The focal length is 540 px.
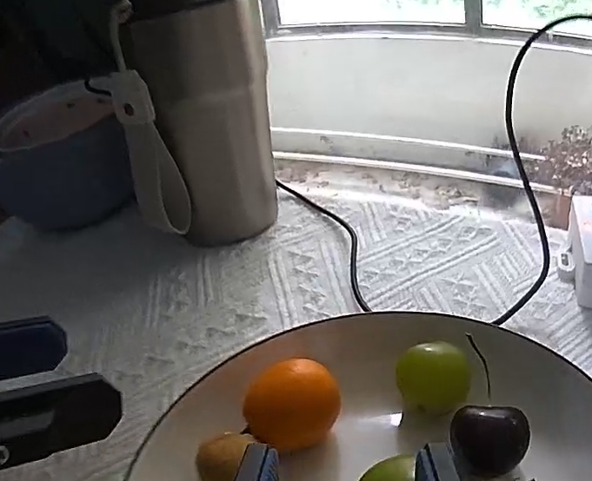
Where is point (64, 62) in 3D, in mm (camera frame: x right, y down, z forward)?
(-222, -176, 461)

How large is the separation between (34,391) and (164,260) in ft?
0.697

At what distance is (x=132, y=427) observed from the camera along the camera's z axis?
0.224 m

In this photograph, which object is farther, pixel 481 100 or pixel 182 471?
pixel 481 100

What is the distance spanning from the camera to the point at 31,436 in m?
0.111

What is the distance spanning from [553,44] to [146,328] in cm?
161.3

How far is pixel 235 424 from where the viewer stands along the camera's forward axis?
0.195 m

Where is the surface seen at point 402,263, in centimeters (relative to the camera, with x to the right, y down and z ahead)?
(5.8, 1.2, 29.1)

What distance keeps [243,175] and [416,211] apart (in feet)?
0.360

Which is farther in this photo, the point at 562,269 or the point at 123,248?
the point at 123,248

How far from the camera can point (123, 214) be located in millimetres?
390

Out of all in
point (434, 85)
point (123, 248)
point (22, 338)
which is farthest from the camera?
point (434, 85)

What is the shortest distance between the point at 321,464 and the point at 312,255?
145 mm

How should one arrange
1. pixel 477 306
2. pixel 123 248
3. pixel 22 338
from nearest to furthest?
pixel 22 338 < pixel 477 306 < pixel 123 248

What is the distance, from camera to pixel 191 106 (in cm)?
27.8

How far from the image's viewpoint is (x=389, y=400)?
0.671 ft

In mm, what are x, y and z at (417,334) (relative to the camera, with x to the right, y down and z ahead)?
(49, 38, 209)

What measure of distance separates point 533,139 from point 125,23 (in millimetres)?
1571

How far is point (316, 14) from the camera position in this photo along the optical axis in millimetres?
1866

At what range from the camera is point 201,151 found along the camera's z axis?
295mm

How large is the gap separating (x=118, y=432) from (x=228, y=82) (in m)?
0.185

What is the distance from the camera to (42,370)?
0.164 meters

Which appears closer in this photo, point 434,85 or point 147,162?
point 147,162
